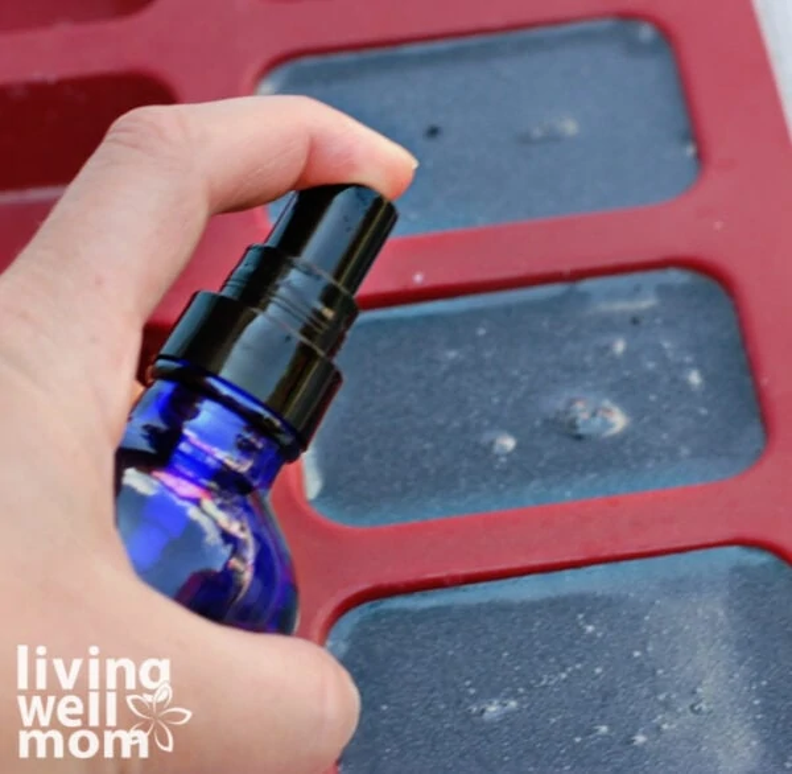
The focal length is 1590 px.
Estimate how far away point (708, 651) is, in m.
0.292
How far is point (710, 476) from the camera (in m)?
0.308
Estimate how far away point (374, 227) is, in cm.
25.2
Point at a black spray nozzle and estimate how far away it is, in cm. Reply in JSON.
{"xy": [287, 309], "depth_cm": 24.0}
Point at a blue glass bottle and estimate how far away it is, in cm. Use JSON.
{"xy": [243, 412], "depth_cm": 24.0}
